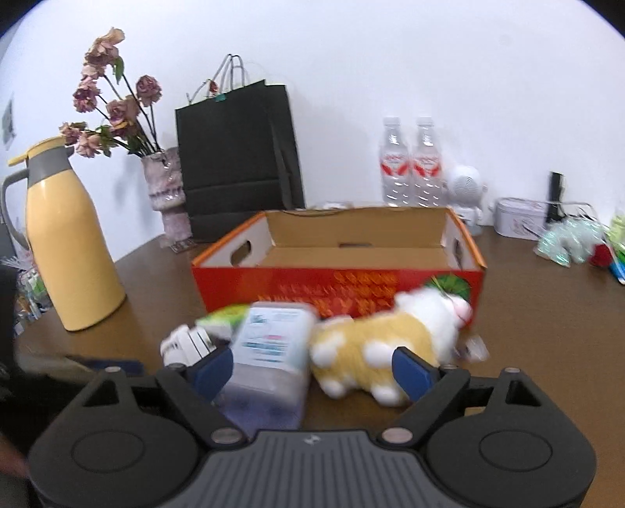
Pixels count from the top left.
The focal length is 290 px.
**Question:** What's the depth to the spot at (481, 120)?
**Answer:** It's about 44.9 cm away.

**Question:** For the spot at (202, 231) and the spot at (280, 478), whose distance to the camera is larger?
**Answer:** That would be the spot at (202, 231).

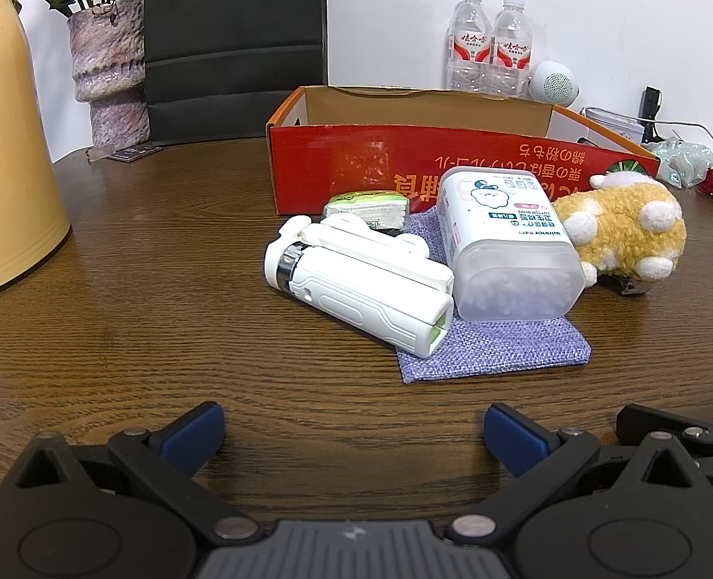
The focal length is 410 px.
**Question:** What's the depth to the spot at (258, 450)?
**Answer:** It's about 14.5 cm away.

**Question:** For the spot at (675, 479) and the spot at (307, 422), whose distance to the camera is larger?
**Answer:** That would be the spot at (307, 422).

